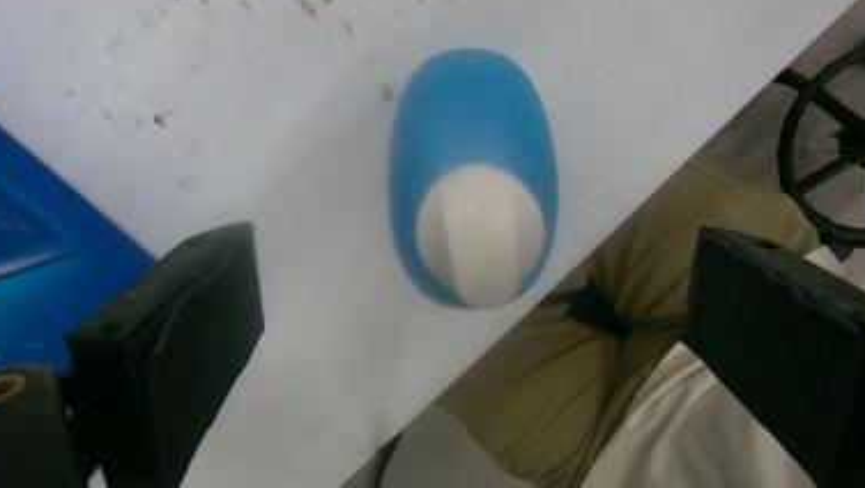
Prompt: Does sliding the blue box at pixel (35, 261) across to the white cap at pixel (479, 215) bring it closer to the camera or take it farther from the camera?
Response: closer

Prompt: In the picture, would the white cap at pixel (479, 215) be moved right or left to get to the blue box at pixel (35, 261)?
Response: left

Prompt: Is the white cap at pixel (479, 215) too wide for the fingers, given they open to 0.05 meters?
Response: No.

